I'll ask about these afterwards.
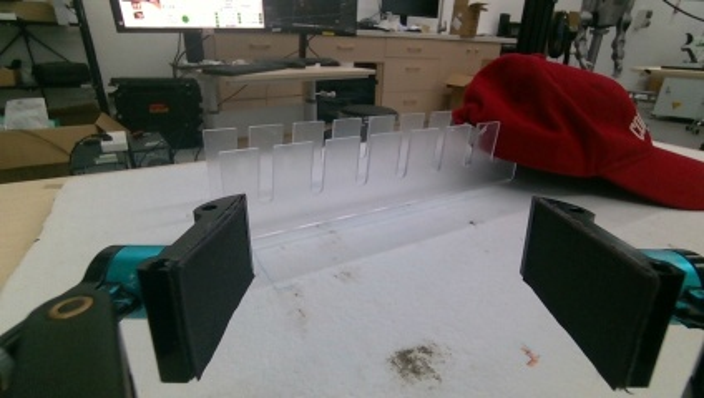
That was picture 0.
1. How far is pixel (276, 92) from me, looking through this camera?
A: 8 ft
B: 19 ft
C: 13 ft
A
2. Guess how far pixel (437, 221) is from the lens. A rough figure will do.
1 ft
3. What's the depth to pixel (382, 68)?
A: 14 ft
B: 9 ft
B
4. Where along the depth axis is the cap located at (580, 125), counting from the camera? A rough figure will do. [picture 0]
1 ft
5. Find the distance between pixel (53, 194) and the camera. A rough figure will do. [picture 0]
1 ft
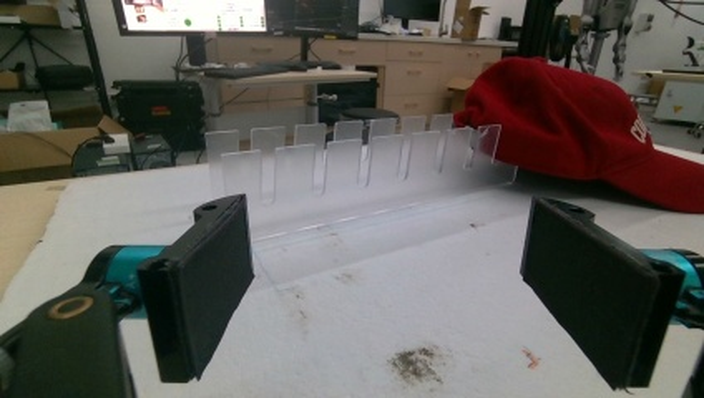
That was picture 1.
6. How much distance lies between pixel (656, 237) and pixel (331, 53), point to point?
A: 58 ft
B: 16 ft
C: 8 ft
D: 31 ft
C
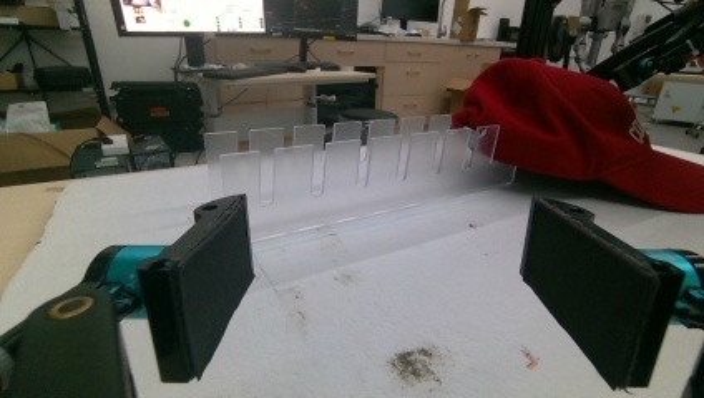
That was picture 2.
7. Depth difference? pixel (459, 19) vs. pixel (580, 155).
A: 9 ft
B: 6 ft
A
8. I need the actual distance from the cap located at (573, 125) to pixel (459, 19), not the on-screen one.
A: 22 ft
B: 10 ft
B
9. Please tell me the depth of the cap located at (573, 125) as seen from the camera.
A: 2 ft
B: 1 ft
B
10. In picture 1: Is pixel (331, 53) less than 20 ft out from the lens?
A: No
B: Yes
B
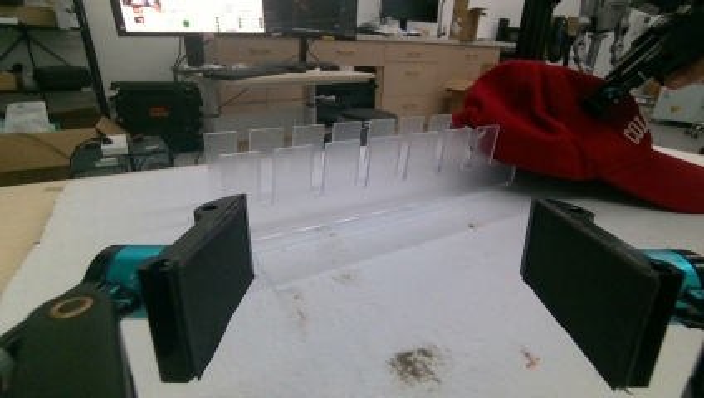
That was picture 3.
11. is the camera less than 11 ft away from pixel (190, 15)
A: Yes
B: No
A
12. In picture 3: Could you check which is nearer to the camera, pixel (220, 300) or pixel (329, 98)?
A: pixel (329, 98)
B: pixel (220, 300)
B
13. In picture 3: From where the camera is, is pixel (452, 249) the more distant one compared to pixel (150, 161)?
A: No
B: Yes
A
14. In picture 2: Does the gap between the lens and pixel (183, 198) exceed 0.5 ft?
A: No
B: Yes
B
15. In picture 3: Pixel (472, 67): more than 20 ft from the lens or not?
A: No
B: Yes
A
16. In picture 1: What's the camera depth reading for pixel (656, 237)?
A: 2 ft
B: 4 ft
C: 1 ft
C
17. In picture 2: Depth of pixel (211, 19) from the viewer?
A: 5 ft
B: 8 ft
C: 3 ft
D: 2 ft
A
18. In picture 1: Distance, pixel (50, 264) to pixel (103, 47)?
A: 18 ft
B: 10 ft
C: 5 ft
B
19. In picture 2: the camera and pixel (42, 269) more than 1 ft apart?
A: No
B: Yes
A
